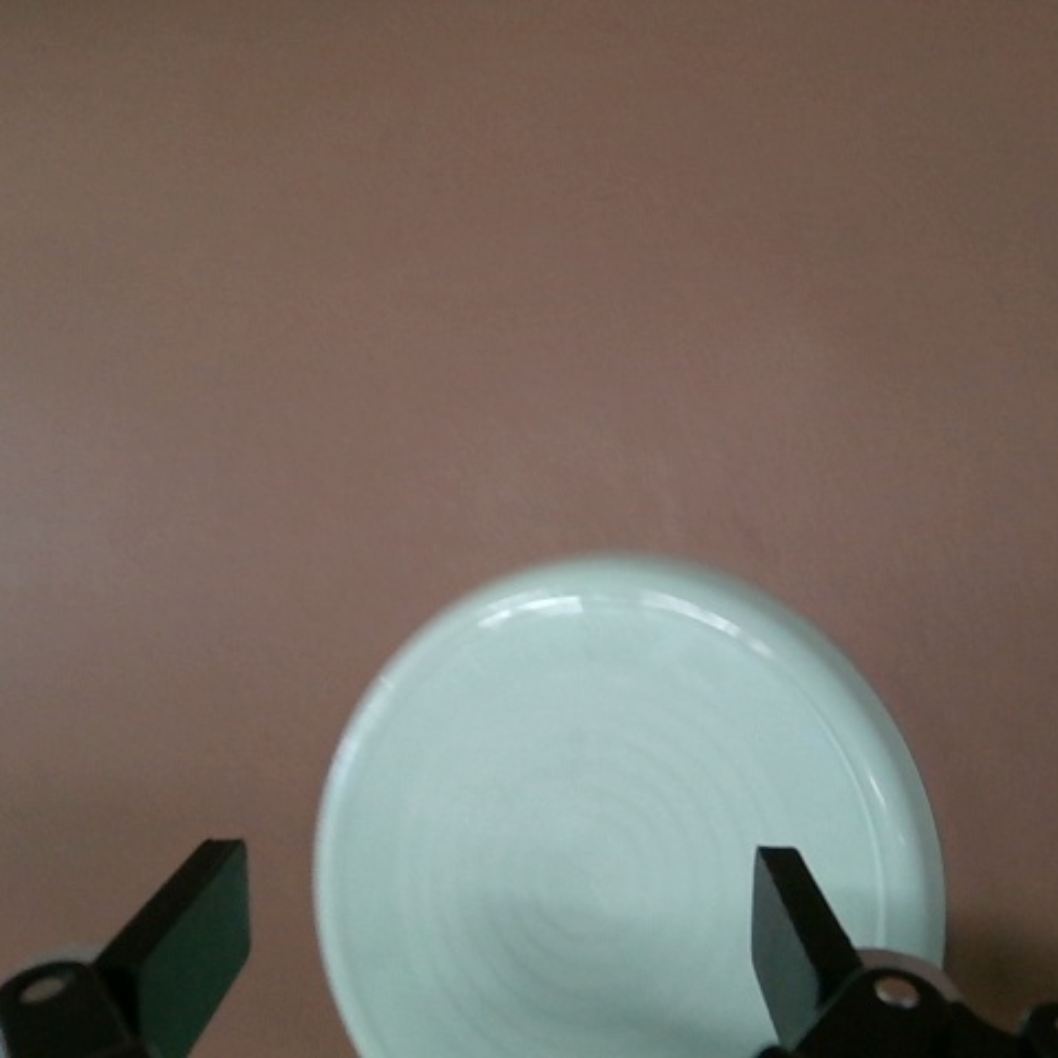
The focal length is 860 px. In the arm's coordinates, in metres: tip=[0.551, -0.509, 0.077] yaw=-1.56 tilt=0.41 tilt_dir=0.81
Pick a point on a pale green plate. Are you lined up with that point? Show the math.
Pale green plate: pixel (629, 816)
Spot straight below the gripper: (601, 812)
Error right in the picture ≈ 0.008 m
Error up in the picture ≈ -0.001 m
Picture right, in the arm's axes = (cos(yaw), sin(yaw)) = (cos(-1.56), sin(-1.56)) = (0.011, -1.000)
Picture up, in the arm's axes = (-sin(yaw), cos(yaw)) = (1.000, 0.011)
Move = error right × picture right + error up × picture up = 0.008 × (0.011, -1.000) + (-0.001) × (1.000, 0.011) = (-0.001, -0.008) m
Goal = tip + move = (0.551, -0.509) + (-0.001, -0.008) = (0.550, -0.517) m
Length of the move = √((-0.001)² + (-0.008)²) = 0.008 m
Lined up (within 0.02 m)? 0.008 < 0.02, so yes
